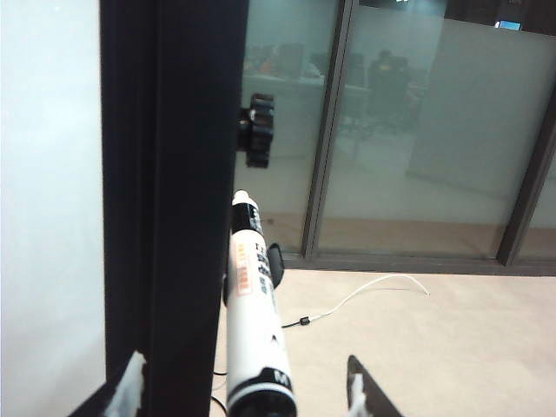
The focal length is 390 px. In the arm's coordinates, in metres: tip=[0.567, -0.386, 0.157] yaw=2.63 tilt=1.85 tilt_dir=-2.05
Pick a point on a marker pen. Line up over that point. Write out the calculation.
Marker pen: at (254, 296)
Where the gripper would land: (246, 361)
Error right in the picture ≈ 0.000 m
Error up in the picture ≈ 0.019 m
Picture right, in the arm's axes = (cos(yaw), sin(yaw)) = (cos(2.63), sin(2.63)) = (-0.872, 0.490)
Picture up, in the arm's axes = (-sin(yaw), cos(yaw)) = (-0.490, -0.872)
Move = error right × picture right + error up × picture up = 0.000 × (-0.872, 0.490) + 0.019 × (-0.490, -0.872) = (-0.009, -0.017) m
New position = tip + move = (0.567, -0.386) + (-0.009, -0.017) = (0.558, -0.403) m
Distance to move = √((-0.009)² + (-0.017)²) = 0.019 m
Already lined up (within 0.02 m)? 0.019 < 0.02, so yes
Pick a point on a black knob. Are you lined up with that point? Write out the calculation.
Black knob: at (258, 130)
Where the gripper would land: (246, 361)
Error right in the picture ≈ -0.005 m (as if seen from straight overhead; perspective puts the point's pixel right of the landing spot)
Error up in the picture ≈ 0.030 m
Picture right, in the arm's axes = (cos(yaw), sin(yaw)) = (cos(2.63), sin(2.63)) = (-0.872, 0.490)
Picture up, in the arm's axes = (-sin(yaw), cos(yaw)) = (-0.490, -0.872)
Move = error right × picture right + error up × picture up = -0.005 × (-0.872, 0.490) + 0.030 × (-0.490, -0.872) = (-0.010, -0.029) m
New position = tip + move = (0.567, -0.386) + (-0.010, -0.029) = (0.557, -0.415) m
Distance to move = √((-0.010)² + (-0.029)²) = 0.031 m
Lined up (within 0.02 m)? 0.031 ≥ 0.02, so no
